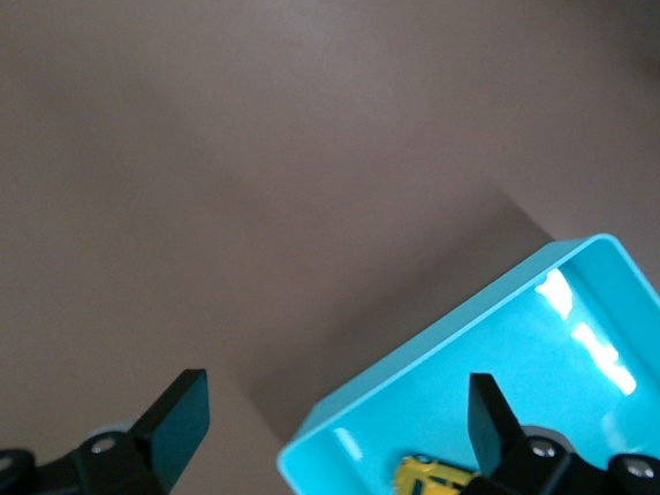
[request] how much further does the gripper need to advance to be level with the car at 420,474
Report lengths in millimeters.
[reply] 233 mm ahead.
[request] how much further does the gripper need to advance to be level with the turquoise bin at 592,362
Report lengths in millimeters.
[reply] 264 mm ahead.
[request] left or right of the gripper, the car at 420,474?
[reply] It's right for the car at 420,474.
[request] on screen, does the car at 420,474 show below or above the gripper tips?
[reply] The car at 420,474 appears below the gripper tips in the picture.
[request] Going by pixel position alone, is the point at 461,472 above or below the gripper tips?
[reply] The point at 461,472 appears below the gripper tips in the photo.
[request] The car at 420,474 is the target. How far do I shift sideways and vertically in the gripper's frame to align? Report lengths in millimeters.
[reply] Move the gripper 60 mm right and 210 mm down.
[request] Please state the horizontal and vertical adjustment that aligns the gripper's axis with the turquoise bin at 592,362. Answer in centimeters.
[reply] Shift 23.4 cm right and 11.3 cm down.
